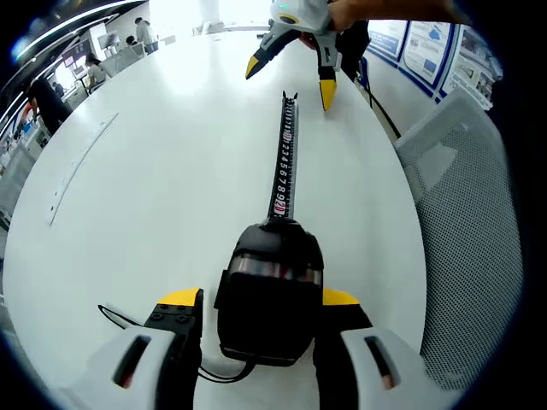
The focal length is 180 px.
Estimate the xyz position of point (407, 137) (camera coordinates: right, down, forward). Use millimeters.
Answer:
(235, -118, 215)

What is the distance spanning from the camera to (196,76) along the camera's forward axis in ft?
1.107

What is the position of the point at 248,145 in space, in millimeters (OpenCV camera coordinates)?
(-22, -77, 210)

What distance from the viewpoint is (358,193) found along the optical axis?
186 mm

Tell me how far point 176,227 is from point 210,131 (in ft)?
0.463

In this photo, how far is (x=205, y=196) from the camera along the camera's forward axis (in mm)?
174

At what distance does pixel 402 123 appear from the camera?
1.333 metres

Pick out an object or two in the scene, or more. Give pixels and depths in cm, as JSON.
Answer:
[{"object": "black tape measure", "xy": [268, 291], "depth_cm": 5.8}, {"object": "white table", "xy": [155, 170], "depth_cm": 18.8}]

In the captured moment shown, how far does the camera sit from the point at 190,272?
13.8cm

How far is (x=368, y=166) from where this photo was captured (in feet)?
0.685

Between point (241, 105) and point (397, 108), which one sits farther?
point (397, 108)

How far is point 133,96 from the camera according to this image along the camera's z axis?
312mm

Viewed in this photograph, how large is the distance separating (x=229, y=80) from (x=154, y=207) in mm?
316

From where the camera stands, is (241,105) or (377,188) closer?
(377,188)

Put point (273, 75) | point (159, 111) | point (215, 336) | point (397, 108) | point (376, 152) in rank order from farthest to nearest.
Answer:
point (397, 108), point (273, 75), point (159, 111), point (376, 152), point (215, 336)

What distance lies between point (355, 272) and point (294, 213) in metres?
0.082

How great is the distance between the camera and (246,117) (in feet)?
0.786

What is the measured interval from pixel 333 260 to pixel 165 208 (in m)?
0.172
